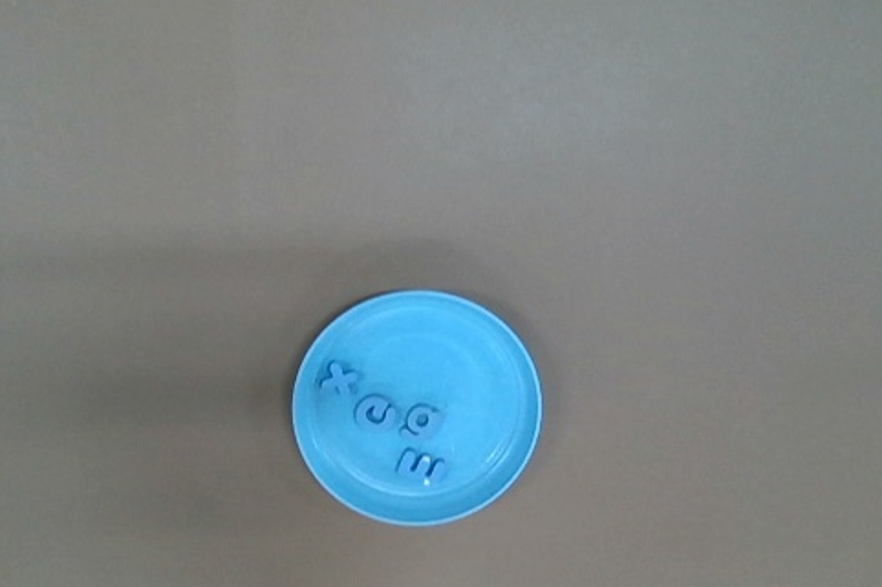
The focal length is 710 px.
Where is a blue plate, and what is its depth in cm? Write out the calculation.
Position in the image: (416, 392)
Edge pixels: (293, 407), (540, 407)
Apparent size = 540 - 293 = 247 px
Physical size ≈ 19.7 cm
Depth = focal length × physical size / apparent size = 710 × 19.7 / 247 = 56.6 cm
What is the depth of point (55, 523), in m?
0.605
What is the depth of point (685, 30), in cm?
51.2
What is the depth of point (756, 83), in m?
0.523
